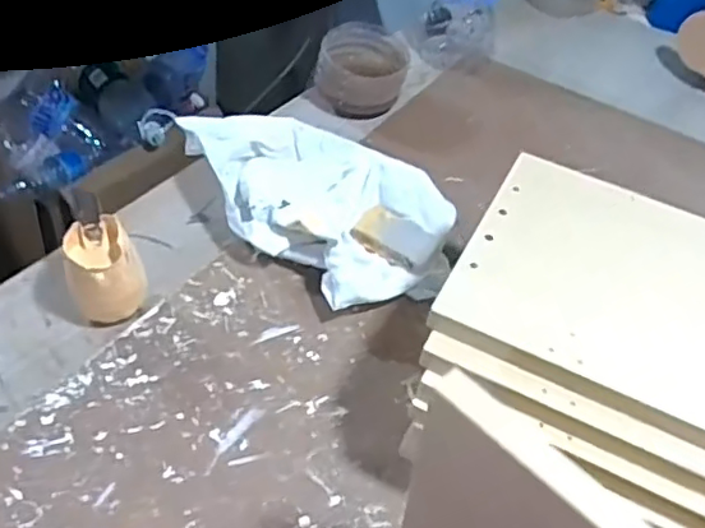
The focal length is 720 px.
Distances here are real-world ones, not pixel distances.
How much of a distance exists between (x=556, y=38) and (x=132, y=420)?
86.4 cm

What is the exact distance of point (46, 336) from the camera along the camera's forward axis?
55.5cm

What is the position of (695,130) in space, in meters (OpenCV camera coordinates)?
(0.478, -0.186, 1.000)

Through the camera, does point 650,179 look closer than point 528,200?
No

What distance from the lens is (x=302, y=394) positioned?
0.539 meters

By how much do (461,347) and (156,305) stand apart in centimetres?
27.7

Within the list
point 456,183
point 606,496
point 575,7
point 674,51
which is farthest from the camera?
point 575,7

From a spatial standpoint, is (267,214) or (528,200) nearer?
(528,200)

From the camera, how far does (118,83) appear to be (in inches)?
61.17

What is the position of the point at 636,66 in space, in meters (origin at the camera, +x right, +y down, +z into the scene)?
(0.414, -0.288, 1.046)

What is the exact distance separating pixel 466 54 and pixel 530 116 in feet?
0.566

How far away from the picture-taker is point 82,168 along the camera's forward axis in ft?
4.462

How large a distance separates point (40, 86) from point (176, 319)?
112.3 cm

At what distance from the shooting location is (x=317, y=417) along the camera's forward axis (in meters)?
0.525

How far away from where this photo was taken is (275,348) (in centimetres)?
56.8

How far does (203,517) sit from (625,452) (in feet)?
0.855

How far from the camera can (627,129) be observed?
799mm

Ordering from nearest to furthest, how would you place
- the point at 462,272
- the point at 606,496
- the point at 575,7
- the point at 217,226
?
the point at 606,496
the point at 462,272
the point at 217,226
the point at 575,7

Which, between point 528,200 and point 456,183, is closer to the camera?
point 528,200

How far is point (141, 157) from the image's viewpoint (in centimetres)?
142.6

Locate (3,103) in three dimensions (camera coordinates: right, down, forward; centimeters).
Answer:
(-70.7, -32.4, 145.1)

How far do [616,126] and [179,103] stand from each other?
3.557 feet

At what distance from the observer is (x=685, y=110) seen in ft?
3.292
